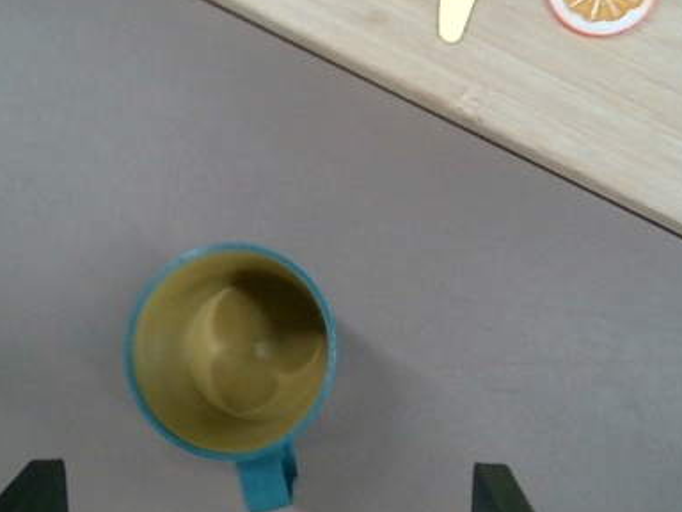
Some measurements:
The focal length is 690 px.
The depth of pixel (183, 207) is 37.0 centimeters.
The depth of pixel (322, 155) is 37.5 centimeters.
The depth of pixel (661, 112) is 36.5 centimeters.
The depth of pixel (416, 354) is 35.9 centimeters.
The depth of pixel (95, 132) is 37.6 centimeters.
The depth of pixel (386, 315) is 36.2 centimeters.
